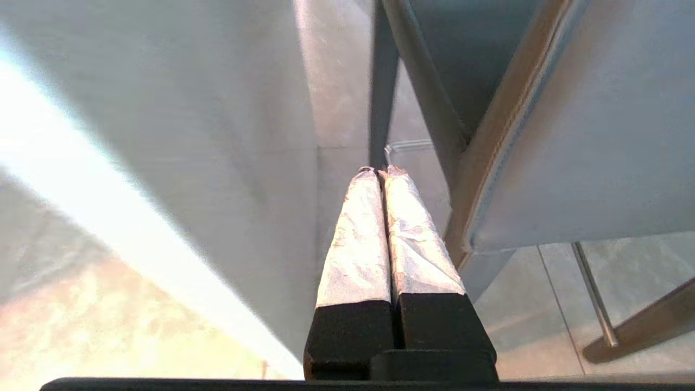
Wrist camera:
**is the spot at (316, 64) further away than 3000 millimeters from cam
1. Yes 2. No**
2

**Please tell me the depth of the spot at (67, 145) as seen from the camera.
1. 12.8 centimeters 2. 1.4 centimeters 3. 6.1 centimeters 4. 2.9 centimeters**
1

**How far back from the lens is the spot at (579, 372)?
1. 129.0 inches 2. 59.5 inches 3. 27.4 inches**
3

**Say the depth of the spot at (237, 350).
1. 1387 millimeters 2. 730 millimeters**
2

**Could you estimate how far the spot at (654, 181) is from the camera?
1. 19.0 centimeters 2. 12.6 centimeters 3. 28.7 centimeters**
1

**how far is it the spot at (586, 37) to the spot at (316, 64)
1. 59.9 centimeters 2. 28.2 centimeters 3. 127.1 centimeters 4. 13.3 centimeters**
3

